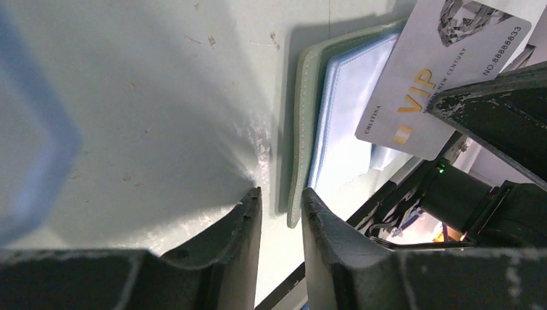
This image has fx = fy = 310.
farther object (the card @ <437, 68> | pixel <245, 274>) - the card @ <437, 68>
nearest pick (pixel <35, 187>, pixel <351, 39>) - pixel <35, 187>
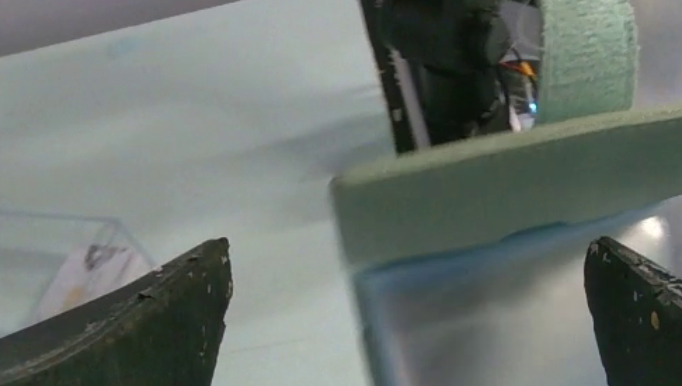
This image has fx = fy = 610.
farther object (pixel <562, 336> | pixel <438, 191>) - pixel <562, 336>
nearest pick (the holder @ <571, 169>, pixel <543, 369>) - the holder @ <571, 169>
